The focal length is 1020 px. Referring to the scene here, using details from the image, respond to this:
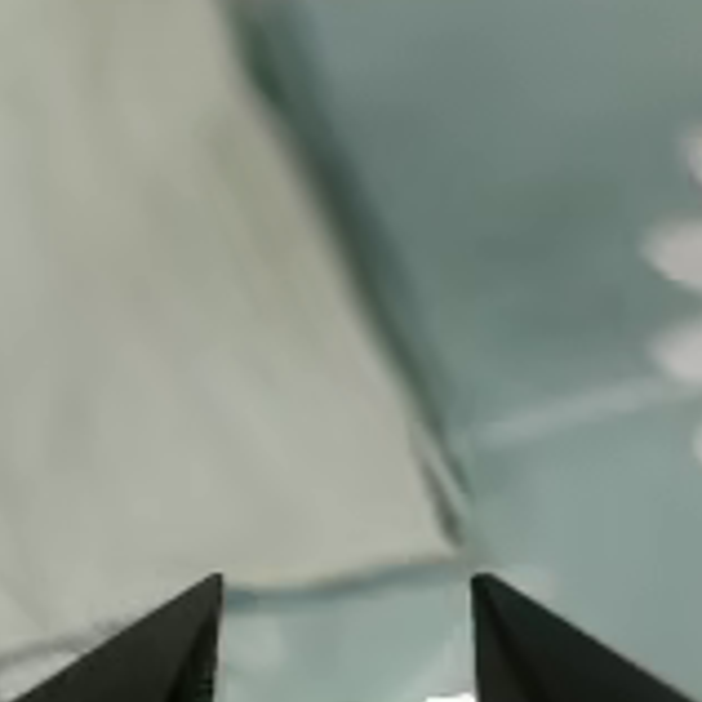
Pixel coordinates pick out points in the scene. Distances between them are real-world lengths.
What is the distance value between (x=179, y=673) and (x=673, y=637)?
0.128 meters

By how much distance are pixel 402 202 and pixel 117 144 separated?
0.281 feet

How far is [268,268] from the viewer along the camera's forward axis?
0.844 feet

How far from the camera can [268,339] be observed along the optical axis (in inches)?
10.42

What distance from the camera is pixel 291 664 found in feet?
0.995

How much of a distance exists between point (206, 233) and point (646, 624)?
144mm

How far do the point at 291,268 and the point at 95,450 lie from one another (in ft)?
0.345

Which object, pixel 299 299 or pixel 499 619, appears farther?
pixel 299 299

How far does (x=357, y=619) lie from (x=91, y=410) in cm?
10.4

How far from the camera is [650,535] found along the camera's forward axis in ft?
0.738

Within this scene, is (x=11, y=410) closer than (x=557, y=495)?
No

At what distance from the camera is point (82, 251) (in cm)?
29.1

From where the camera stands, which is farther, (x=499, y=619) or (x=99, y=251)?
(x=99, y=251)

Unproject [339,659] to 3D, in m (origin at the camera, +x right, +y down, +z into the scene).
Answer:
(-0.003, 0.090, 0.292)

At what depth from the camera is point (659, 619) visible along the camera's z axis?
23.1cm

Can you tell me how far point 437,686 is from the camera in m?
0.275

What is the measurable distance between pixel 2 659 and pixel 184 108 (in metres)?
0.246

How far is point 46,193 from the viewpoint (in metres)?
0.292

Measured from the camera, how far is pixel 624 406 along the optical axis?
218 mm

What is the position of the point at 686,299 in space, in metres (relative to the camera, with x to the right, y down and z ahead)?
(0.066, -0.010, 0.203)

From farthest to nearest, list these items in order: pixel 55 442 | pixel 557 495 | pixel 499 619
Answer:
pixel 55 442 > pixel 557 495 > pixel 499 619

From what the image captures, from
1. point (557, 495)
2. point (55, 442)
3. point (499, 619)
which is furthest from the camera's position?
point (55, 442)

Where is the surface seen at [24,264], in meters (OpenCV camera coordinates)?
(-0.098, -0.026, 0.306)
